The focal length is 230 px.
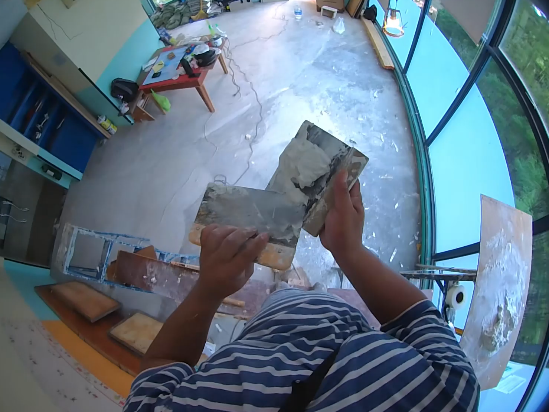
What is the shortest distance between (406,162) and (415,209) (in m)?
0.558

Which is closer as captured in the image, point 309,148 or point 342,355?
point 342,355

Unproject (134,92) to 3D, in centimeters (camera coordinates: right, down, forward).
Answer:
(-184.0, -153.3, 233.6)

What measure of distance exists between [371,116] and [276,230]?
2.773 meters

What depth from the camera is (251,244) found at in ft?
1.092

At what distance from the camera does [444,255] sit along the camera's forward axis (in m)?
1.831

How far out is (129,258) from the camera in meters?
1.426

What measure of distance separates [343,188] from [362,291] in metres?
0.185

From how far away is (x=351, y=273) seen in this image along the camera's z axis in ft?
1.141

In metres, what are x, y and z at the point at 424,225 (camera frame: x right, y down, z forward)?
(1.580, 0.208, 2.001)

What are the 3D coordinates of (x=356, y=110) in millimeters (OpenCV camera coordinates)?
(1069, -1197, 2595)

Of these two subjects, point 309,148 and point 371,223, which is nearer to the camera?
point 309,148

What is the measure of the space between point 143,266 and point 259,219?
145.3 centimetres

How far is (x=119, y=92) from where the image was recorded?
86.35 inches

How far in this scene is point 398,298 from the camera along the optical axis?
0.332 metres

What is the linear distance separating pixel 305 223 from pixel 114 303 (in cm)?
302.0

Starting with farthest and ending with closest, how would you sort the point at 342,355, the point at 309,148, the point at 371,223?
1. the point at 371,223
2. the point at 309,148
3. the point at 342,355

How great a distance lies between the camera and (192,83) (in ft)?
7.209

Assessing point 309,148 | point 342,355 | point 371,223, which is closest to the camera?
point 342,355

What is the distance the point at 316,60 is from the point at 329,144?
331.5cm

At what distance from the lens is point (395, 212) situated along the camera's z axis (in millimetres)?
2167

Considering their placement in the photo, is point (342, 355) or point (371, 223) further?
point (371, 223)

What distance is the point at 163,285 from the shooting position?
138.7cm
